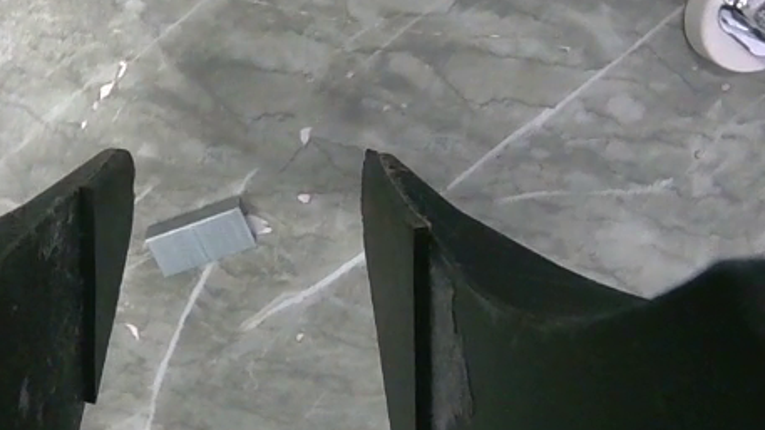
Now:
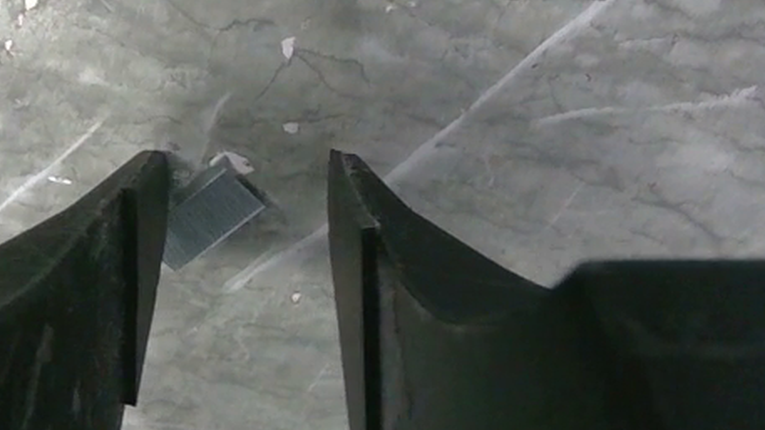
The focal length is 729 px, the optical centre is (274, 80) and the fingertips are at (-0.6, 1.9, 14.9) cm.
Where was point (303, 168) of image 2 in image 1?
[311, 230]
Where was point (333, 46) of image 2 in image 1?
[341, 135]
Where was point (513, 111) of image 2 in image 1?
[481, 191]
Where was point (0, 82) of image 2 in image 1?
[74, 153]
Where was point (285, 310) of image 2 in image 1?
[290, 347]
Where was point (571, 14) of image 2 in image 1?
[528, 117]
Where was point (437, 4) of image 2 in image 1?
[424, 106]
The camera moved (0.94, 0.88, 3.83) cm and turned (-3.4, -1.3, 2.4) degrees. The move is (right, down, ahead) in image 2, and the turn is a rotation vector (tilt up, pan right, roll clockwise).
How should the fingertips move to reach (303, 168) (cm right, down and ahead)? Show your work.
Match in image 1: (311, 230)
Lens distortion: small
With the camera's turn undone = (311, 230) rotated by (3.4, 1.3, -2.4) degrees = (332, 184)
Parallax in x = 332 - 303 = 29 px
Pixels from centre = 332 - 274 = 58 px
Depth = (focal length * move right - pixels from centre * move ahead) / parallax = (729 * 0.94 - 58 * 3.83) / 29 = (685.26 - 222.14) / 29 = 463.12 / 29 = 16.0 cm
Right of the camera = (x - centre x) * depth / focal length = (303 - 274) * 16.0 / 729 = 0.6 cm
Down from the camera = (y - centre y) * depth / focal length = (168 - 80) * 16.0 / 729 = 1.9 cm
Offset = (right, down, depth) - fingertips = (0.6, 1.9, 16.0) - (-0.6, 1.9, 14.9) = (1.2, 0.0, 1.1) cm
Between the fingers? maybe
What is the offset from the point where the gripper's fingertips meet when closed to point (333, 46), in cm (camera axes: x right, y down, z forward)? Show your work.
Match in image 1: (341, 135)
Lens distortion: small
With the camera's turn undone = (341, 135) rotated by (3.4, 1.3, -2.4) degrees = (359, 89)
Parallax in y = 89 - 46 = 43 px
Pixels from centre = 89 - 80 = 9 px
Depth = (focal length * move down - pixels from centre * move ahead) / parallax = (729 * 0.88 - 9 * 3.83) / 43 = (641.52 - 34.47) / 43 = 607.05 / 43 = 14.1 cm
Right of the camera = (x - centre x) * depth / focal length = (333 - 274) * 14.1 / 729 = 1.1 cm
Down from the camera = (y - centre y) * depth / focal length = (46 - 80) * 14.1 / 729 = -0.7 cm
Offset = (right, down, depth) - fingertips = (1.1, -0.7, 14.1) - (-0.6, 1.9, 14.9) = (1.7, -2.6, -0.8) cm
Between the fingers? no
